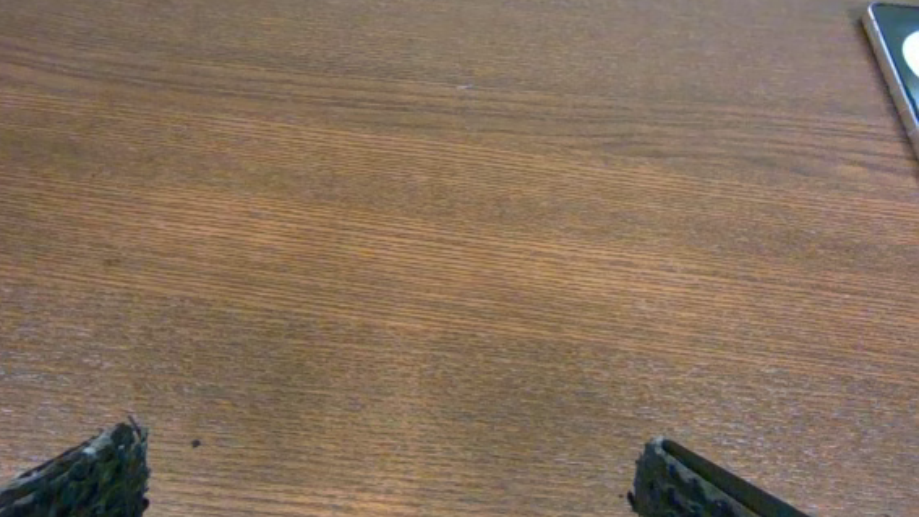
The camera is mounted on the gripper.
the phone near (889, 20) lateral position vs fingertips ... 27.8 cm to the right.
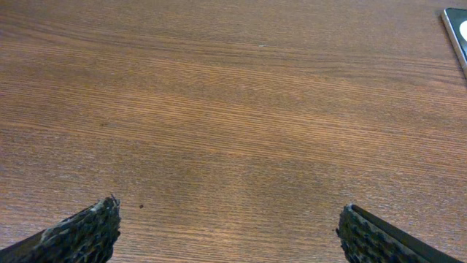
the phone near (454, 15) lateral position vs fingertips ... 28.0 cm to the right.
